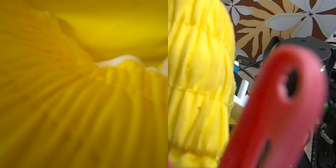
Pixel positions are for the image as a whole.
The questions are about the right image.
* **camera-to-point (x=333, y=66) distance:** 314 mm
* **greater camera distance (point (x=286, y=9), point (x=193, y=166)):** Point (x=286, y=9)
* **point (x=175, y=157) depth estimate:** 83 mm
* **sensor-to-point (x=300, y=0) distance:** 711 mm
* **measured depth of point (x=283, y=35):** 790 mm
